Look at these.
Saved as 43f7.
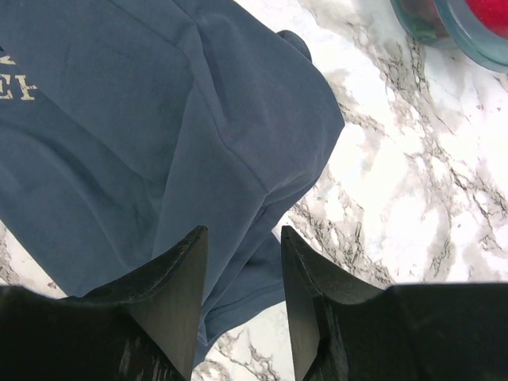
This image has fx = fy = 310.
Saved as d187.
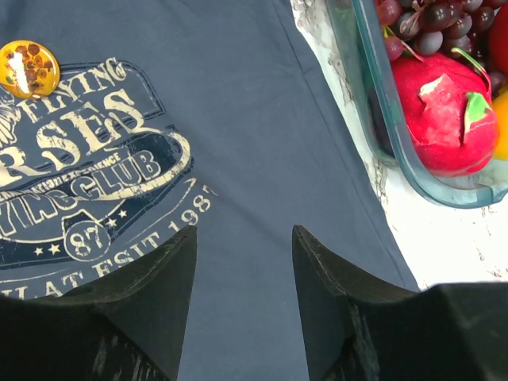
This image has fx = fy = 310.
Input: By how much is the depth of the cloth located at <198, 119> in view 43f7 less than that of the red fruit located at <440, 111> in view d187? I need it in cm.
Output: 4.6
